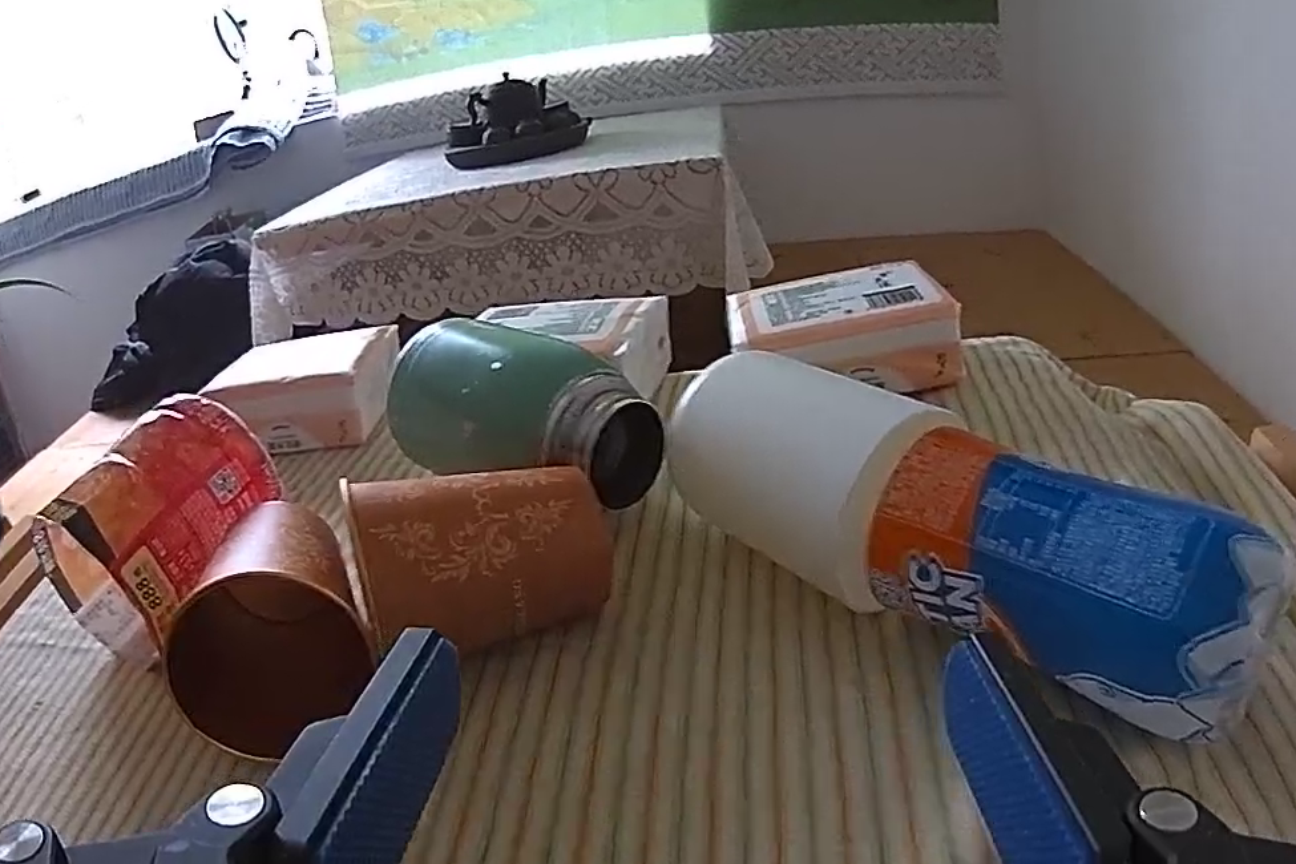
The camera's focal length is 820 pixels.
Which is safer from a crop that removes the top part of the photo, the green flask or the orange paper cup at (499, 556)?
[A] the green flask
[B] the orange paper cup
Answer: B
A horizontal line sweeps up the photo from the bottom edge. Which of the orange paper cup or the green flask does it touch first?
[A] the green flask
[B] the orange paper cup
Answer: B
